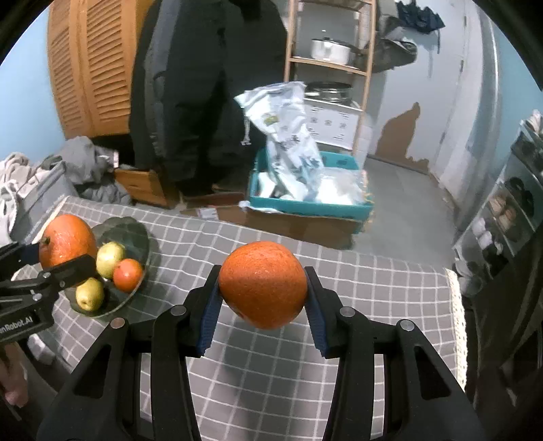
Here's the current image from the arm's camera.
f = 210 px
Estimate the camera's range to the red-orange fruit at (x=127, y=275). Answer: The depth is 30.2 cm.
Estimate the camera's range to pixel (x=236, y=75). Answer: The depth is 49.2 cm.
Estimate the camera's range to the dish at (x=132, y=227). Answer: The depth is 40.4 cm.
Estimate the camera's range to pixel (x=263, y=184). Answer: The depth is 63.3 cm.
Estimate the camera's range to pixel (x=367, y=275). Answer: The depth is 36.1 cm.
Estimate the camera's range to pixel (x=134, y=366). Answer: The depth is 5.0 cm.
